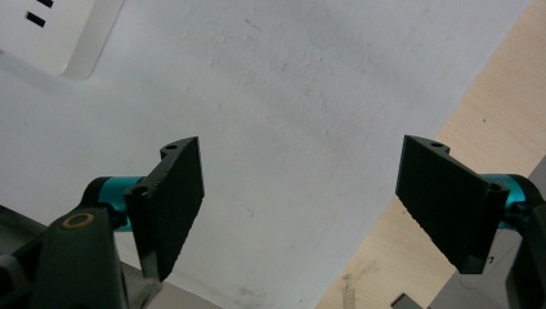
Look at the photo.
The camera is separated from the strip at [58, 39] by 7.4 inches.
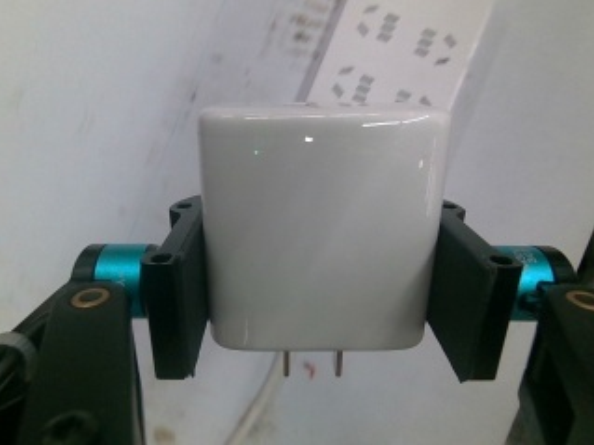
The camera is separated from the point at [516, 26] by 11.4 inches.
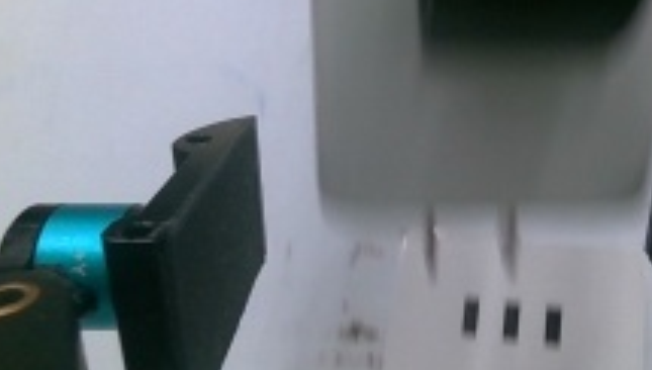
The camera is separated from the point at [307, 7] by 12.9 inches.
